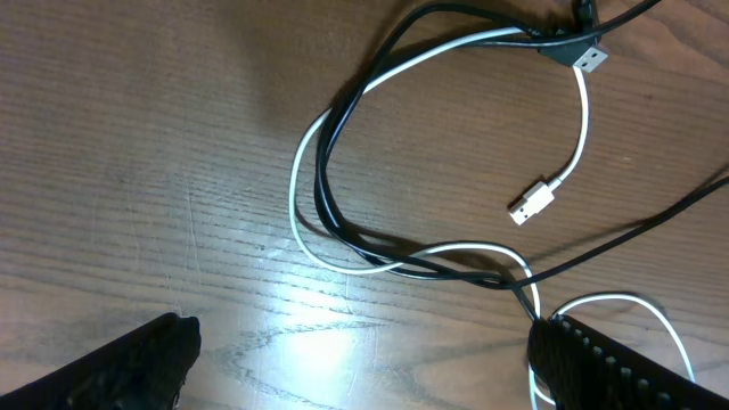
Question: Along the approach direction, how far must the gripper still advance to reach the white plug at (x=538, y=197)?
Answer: 125 mm

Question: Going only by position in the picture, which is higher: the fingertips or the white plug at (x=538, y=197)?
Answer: the white plug at (x=538, y=197)

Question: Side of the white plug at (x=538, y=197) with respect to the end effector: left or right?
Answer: right

